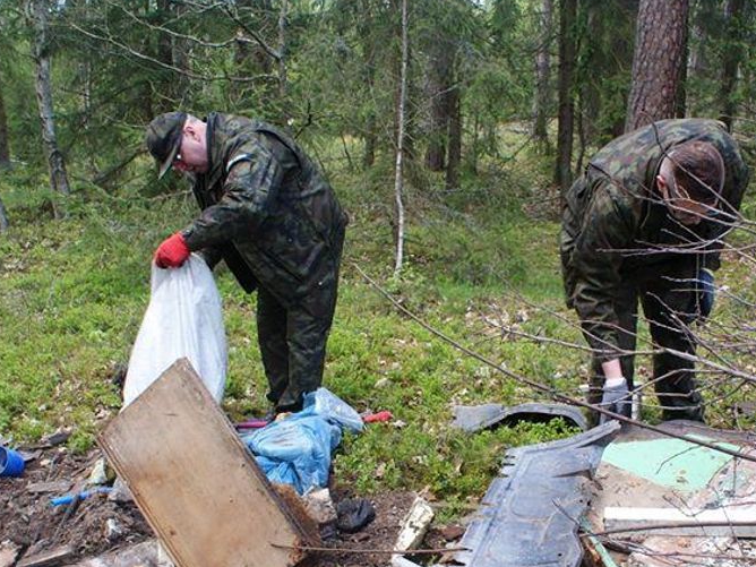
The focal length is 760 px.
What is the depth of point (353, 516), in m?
3.38
